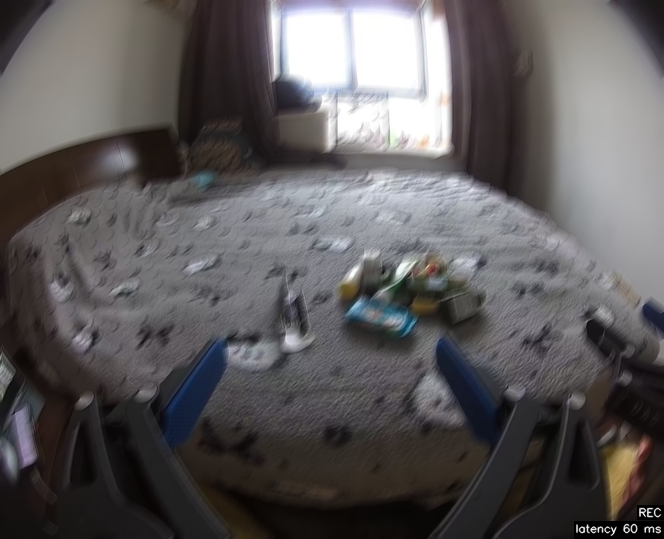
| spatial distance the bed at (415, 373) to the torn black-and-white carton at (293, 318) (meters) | 0.191 |
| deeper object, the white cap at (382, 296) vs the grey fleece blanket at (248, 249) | grey fleece blanket |
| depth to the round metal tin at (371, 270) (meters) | 0.400 |
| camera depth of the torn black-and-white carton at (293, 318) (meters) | 0.370 |
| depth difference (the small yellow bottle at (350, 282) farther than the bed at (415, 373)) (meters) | 0.138 |
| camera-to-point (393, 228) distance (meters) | 0.661 |
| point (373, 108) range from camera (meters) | 2.029 |
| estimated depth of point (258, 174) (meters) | 1.582 |
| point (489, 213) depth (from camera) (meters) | 0.750 |
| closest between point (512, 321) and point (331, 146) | point (512, 321) |
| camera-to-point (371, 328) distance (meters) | 0.349 |
